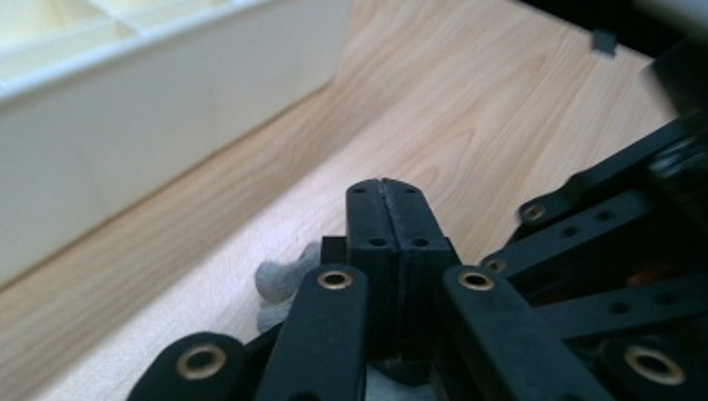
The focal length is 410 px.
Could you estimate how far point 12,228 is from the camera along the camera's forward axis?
0.130 meters

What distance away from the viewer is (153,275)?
0.160 meters

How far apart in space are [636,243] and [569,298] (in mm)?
24

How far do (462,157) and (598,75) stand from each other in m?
0.184

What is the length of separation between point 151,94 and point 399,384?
124mm

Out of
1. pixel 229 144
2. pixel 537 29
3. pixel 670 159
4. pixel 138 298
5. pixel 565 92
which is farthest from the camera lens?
pixel 537 29

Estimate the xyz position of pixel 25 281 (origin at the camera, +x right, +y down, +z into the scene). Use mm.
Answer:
(-122, 30, 148)

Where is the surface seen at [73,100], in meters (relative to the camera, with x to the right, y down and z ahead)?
(-0.085, -0.030, 0.119)

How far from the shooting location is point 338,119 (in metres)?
0.242

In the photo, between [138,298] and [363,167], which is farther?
[363,167]

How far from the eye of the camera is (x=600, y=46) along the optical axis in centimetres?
36.7

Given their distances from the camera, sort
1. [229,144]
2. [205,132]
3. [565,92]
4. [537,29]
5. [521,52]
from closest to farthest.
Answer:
1. [205,132]
2. [229,144]
3. [565,92]
4. [521,52]
5. [537,29]

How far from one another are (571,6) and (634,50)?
0.253ft

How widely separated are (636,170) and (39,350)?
0.197 meters

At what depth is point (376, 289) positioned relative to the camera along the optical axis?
78 millimetres

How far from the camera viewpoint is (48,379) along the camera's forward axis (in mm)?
131

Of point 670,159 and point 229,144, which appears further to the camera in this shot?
point 229,144

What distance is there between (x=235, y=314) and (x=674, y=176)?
145 mm

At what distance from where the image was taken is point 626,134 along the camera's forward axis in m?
0.289

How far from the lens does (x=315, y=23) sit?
203 mm

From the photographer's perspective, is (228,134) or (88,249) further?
(228,134)

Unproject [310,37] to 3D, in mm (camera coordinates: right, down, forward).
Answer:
(-22, -83, 206)

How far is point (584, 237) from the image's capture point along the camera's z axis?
0.379 ft
